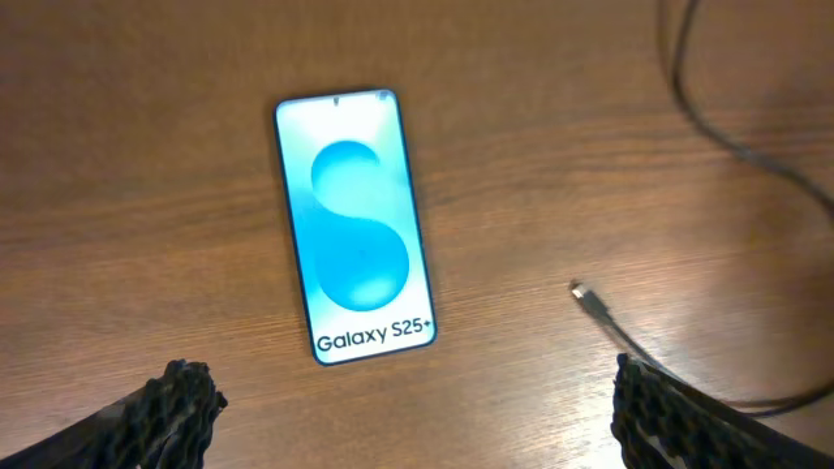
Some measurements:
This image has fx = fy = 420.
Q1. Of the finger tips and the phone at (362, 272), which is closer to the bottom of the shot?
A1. the finger tips

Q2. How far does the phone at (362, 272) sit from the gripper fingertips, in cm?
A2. 16.1 cm

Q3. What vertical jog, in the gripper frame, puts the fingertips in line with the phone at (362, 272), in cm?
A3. 5.9 cm down

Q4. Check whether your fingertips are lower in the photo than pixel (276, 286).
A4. yes

